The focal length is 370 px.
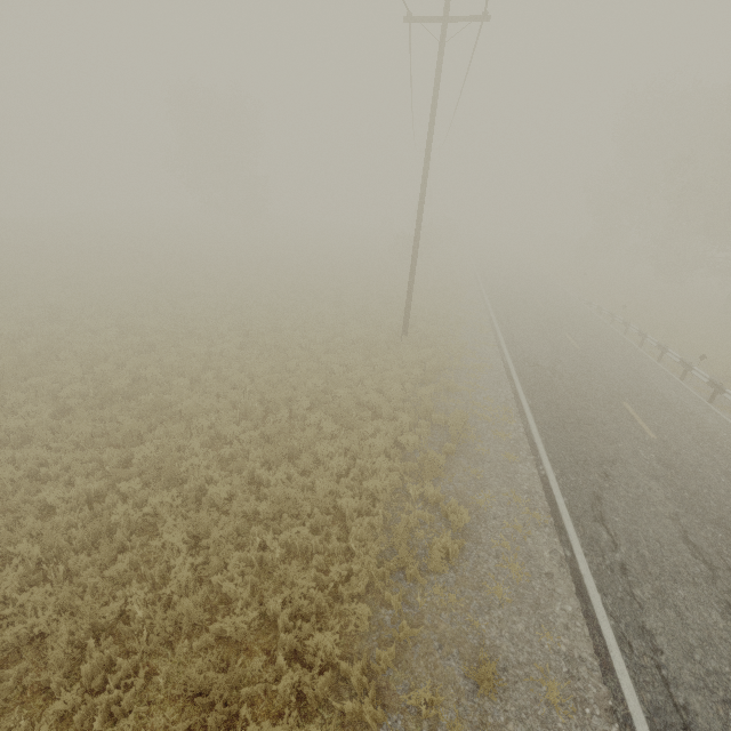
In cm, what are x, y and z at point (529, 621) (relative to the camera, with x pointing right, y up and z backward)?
(281, -439, -626)

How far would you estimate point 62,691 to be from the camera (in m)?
4.83

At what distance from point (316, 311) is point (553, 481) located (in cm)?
1464

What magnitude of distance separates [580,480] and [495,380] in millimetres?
5674

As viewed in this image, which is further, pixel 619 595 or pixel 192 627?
pixel 619 595

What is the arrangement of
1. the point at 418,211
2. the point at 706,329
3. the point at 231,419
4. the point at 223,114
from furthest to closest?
the point at 223,114
the point at 706,329
the point at 418,211
the point at 231,419

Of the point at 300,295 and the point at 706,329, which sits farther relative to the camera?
the point at 706,329

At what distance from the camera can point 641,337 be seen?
69.8ft

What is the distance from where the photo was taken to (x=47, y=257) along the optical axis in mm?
24766

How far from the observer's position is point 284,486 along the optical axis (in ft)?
27.5

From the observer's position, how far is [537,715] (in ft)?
16.8

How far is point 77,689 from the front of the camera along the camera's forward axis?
507 centimetres

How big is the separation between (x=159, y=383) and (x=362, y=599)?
944 centimetres

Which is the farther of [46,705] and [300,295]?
[300,295]

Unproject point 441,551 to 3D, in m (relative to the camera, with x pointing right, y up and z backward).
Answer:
(1.49, -3.65, -7.19)

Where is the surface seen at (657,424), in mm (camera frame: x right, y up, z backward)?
(9631, -1941, -12062)

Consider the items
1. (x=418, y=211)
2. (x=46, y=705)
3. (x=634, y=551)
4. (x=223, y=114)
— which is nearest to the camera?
(x=46, y=705)

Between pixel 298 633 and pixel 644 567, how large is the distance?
22.0 feet
